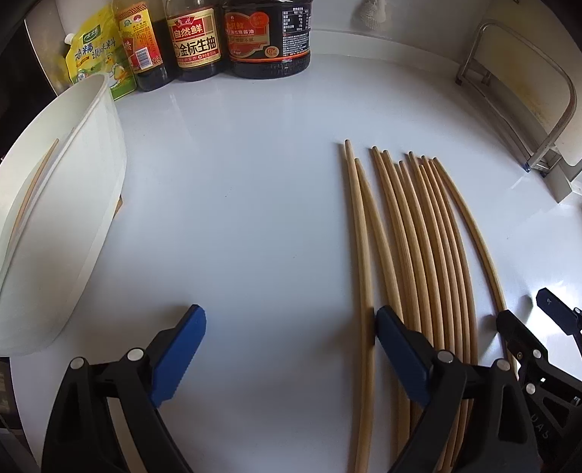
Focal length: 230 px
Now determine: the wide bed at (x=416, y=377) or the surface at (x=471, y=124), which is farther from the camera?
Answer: Not in the image.
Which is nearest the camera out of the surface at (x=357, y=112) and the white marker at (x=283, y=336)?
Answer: White marker not found.
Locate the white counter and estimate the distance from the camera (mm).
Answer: (x=235, y=217), 141 mm
